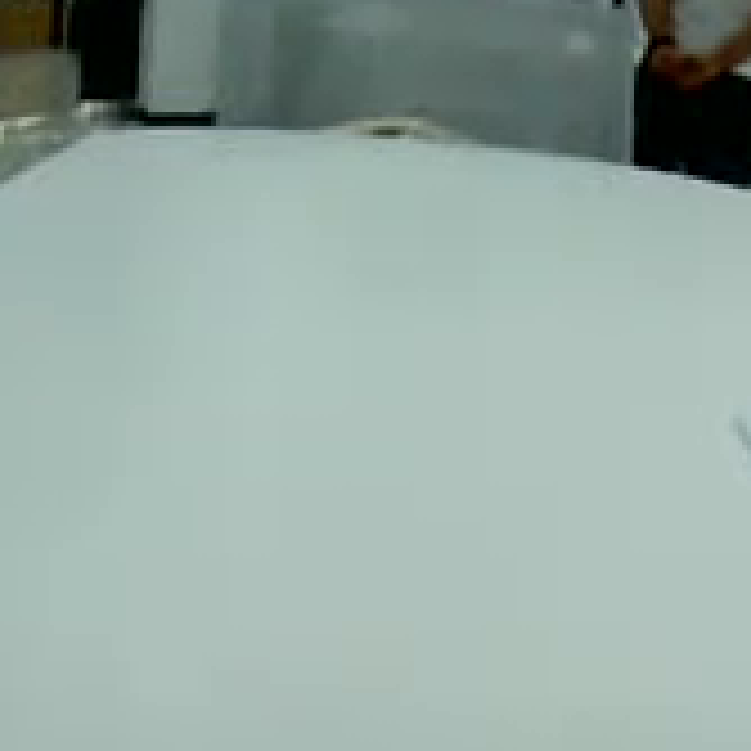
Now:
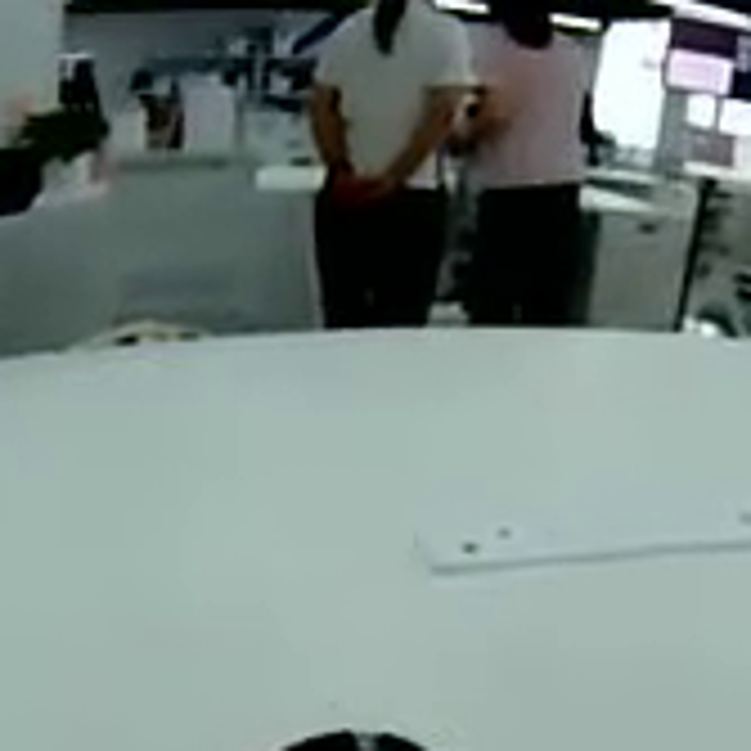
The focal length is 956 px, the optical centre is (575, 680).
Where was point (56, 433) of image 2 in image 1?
[243, 205]
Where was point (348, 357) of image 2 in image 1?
[660, 200]
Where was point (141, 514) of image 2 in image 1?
[314, 313]
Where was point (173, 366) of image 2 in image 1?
[445, 166]
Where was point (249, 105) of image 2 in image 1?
out of view
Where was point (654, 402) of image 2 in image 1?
out of view
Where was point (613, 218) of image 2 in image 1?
out of view
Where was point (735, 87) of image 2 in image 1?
out of view
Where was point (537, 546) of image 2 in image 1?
out of view
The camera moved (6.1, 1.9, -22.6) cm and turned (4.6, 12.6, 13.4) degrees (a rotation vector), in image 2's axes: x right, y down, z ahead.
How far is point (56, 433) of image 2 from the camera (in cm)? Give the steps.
Match in image 1: (243, 205)
Lens distortion: too large to triangulate
Depth ~ 69.9 cm
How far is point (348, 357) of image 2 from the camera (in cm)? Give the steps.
Match in image 1: (660, 200)
Lens distortion: too large to triangulate
Depth ~ 95.3 cm
